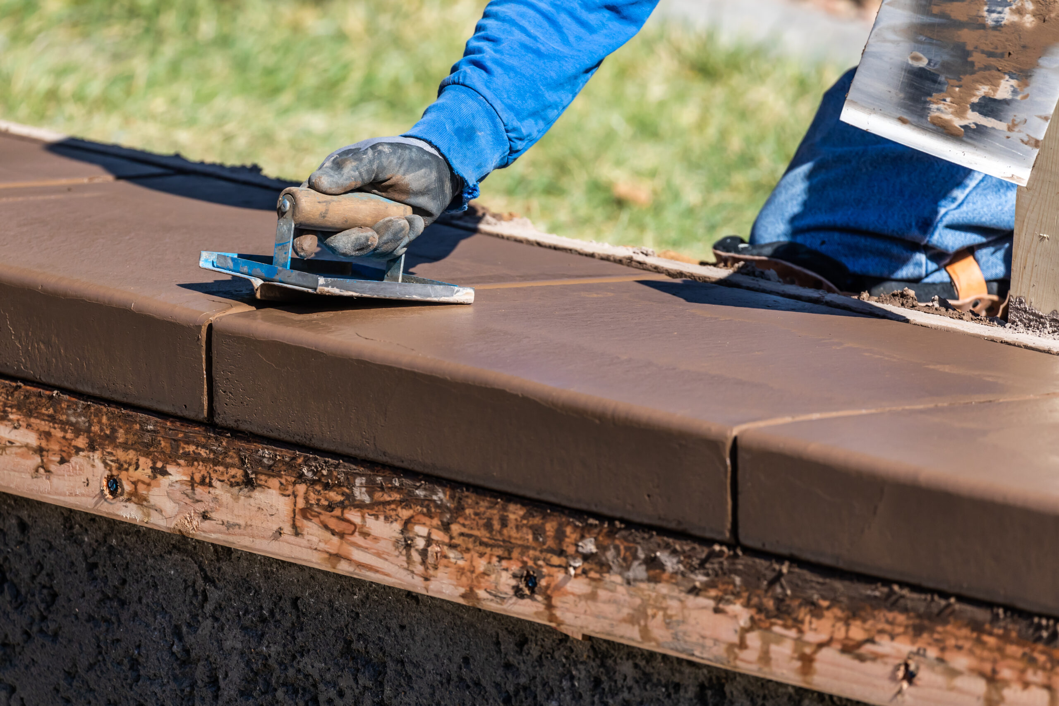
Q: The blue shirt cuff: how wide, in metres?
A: 0.084
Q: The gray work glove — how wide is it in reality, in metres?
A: 0.100
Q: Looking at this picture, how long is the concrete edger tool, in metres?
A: 0.182
